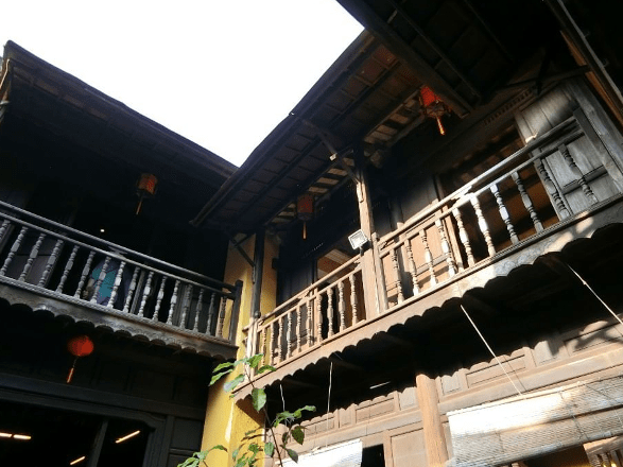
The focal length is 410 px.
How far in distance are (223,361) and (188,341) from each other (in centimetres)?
93

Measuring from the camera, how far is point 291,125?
6.94 meters

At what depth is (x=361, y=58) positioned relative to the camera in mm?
5783

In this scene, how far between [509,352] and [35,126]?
29.8ft

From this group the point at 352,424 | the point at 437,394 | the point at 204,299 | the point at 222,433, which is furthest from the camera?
the point at 204,299

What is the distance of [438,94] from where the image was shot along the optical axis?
5.25m

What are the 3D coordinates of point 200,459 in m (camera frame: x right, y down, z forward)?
(-1.06, 2.14, 3.88)

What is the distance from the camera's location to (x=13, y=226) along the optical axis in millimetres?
6903

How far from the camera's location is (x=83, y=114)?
8.07 metres

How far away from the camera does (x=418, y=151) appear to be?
6911mm

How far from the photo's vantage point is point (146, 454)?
679 cm

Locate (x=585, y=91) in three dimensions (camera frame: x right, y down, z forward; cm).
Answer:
(308, -159, 458)

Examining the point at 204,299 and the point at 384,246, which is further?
the point at 204,299

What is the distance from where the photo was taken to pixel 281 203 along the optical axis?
8.48 meters

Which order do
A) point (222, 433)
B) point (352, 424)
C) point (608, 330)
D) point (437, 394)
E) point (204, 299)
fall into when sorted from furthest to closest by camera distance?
point (204, 299) → point (222, 433) → point (352, 424) → point (437, 394) → point (608, 330)

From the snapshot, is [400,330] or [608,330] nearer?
[608,330]

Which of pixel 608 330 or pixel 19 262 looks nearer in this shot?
pixel 608 330

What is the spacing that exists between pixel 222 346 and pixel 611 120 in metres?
6.69

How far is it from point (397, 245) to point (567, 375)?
2.32 meters

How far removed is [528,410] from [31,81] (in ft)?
29.0

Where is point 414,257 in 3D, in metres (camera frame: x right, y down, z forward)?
(1.58, 0.37, 6.23)

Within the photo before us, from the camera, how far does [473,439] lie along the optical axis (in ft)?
11.4

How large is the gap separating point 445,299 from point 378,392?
7.03ft
